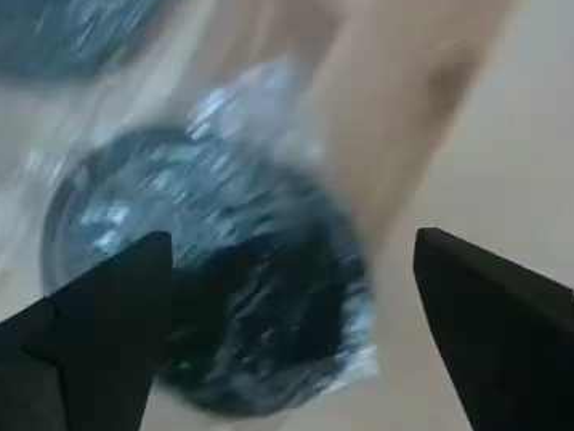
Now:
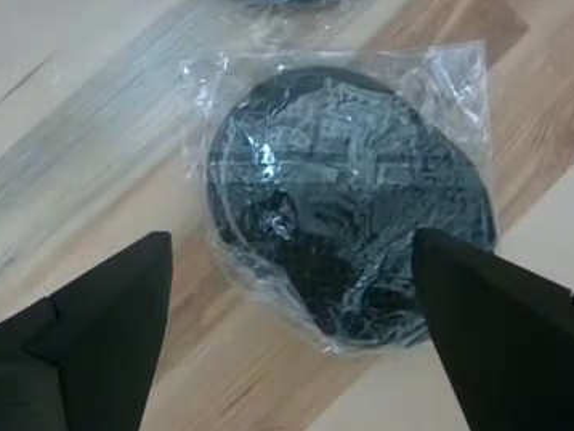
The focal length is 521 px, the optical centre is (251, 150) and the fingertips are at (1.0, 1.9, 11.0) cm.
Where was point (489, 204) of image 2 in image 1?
[350, 225]
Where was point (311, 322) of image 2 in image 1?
[191, 412]
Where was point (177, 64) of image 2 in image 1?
out of view
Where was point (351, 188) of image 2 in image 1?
[194, 255]
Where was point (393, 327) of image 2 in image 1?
[283, 390]
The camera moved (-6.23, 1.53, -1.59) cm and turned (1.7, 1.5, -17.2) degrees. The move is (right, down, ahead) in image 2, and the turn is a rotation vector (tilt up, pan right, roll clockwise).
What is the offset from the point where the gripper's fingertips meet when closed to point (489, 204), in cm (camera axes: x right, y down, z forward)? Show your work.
Same point in image 1: (350, 225)
Lens distortion: small
Corrected for the turn = (350, 225) rotated by (-1.7, -1.5, 17.2) degrees = (308, 264)
Disparity in x = 308 − 489 = -181 px
Pixels from centre = 308 − 251 = 57 px
Depth = (focal length × move right − pixels from centre × move ahead) ÷ disparity = (521 × (-6.23) − 57 × (-1.59)) ÷ (-181) = (-3245.83 − (-90.63)) ÷ (-181) = -3155.2 ÷ (-181) = 17.4 cm
Right of the camera = (x − centre x) × depth ÷ focal length = (489 − 251) × 17.4 ÷ 521 = 7.9 cm
Down from the camera = (y − centre y) × depth ÷ focal length = (204 − 150) × 17.4 ÷ 521 = 1.8 cm
From the fingertips = (right, down, depth) − fingertips = (7.9, 1.8, 17.4) − (1.0, 1.9, 11.0) = (6.9, -0.1, 6.4) cm
Between the fingers? no
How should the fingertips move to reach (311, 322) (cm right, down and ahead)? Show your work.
Same point in image 1: (191, 412)
Lens distortion: small
Corrected for the turn = (191, 412) rotated by (-1.7, -1.5, 17.2) degrees = (98, 401)
Disparity in x = 98 − 311 = -213 px
Pixels from centre = 98 − 251 = -153 px
Depth = (focal length × move right − pixels from centre × move ahead) ÷ disparity = (521 × (-6.23) − (-153) × (-1.59)) ÷ (-213) = (-3245.83 − 243.27) ÷ (-213) = -3489.1 ÷ (-213) = 16.4 cm
Right of the camera = (x − centre x) × depth ÷ focal length = (311 − 251) × 16.4 ÷ 521 = 1.9 cm
Down from the camera = (y − centre y) × depth ÷ focal length = (322 − 150) × 16.4 ÷ 521 = 5.4 cm
From the fingertips = (right, down, depth) − fingertips = (1.9, 5.4, 16.4) − (1.0, 1.9, 11.0) = (0.9, 3.5, 5.4) cm
Between the fingers? no
